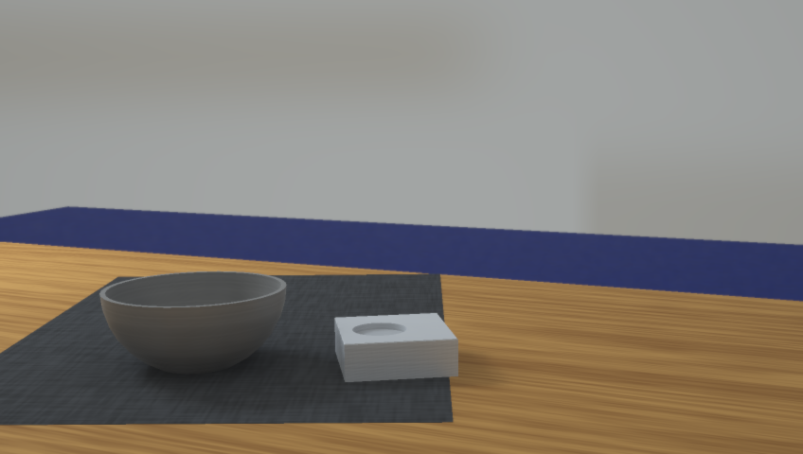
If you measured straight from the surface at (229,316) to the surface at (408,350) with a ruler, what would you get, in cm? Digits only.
10.2
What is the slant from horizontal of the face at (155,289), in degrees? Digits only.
80
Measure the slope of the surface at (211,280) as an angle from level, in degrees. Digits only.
84
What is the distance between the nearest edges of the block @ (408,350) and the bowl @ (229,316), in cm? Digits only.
3.4
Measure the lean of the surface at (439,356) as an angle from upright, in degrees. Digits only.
0
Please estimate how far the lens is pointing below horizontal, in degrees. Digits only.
8
